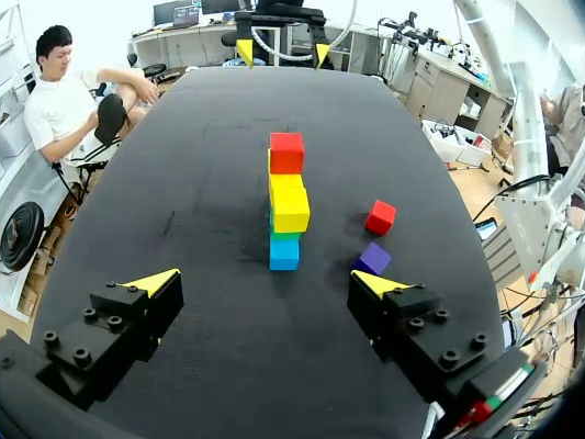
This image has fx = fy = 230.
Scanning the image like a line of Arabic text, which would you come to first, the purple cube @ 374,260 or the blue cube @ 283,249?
the purple cube
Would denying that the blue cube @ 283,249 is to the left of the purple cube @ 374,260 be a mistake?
yes
